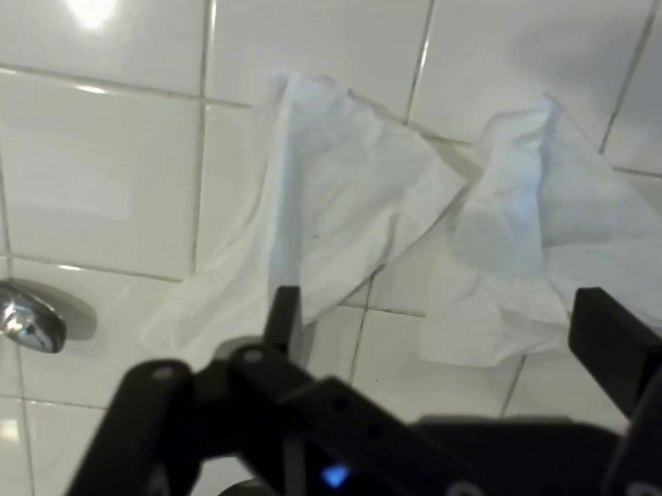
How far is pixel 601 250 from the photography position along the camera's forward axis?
0.296 m

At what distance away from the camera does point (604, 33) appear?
0.833 ft

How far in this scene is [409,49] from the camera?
26.0 cm

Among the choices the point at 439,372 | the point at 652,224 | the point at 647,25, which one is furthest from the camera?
the point at 439,372

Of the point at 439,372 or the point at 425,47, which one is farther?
the point at 439,372

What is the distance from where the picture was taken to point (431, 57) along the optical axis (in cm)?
26.1

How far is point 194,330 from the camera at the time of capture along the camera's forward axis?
1.096 feet

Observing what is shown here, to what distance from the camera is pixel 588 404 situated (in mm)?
349

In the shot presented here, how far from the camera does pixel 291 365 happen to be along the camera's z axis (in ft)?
0.373

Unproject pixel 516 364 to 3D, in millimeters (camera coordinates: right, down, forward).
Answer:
(125, 78, 335)

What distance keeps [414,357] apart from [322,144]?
0.503 feet

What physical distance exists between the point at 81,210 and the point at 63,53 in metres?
0.087

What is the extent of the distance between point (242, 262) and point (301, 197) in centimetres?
5.5

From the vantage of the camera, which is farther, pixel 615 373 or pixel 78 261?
pixel 78 261

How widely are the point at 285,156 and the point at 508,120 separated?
12.3cm

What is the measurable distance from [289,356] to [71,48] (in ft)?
0.738

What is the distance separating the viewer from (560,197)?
0.939 ft

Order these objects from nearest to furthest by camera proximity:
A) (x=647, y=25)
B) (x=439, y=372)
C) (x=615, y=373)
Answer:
1. (x=615, y=373)
2. (x=647, y=25)
3. (x=439, y=372)

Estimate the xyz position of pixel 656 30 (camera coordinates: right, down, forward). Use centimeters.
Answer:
(16.5, -11.1, 25.3)

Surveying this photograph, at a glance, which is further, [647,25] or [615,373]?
[647,25]

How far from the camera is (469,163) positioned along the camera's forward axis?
28.3 centimetres

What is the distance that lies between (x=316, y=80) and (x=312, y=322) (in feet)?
0.484

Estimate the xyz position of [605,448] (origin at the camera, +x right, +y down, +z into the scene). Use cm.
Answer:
(4.8, 3.5, 8.7)
